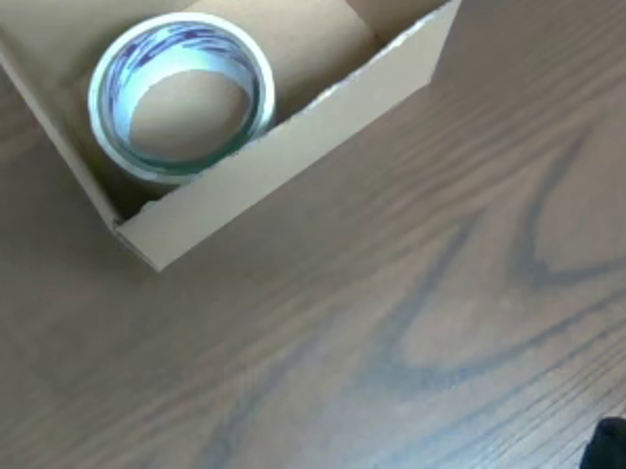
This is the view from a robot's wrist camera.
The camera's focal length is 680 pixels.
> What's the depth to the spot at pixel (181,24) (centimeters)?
About 34.1 centimeters.
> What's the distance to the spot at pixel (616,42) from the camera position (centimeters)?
Around 41.3 centimeters.
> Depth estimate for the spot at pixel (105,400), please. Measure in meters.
That's 0.359 meters.
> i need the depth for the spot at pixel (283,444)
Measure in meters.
The spot at pixel (283,444) sits about 0.356 meters away.
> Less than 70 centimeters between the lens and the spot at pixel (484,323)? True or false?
True
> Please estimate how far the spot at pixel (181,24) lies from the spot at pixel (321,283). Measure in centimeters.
About 15.6 centimeters.
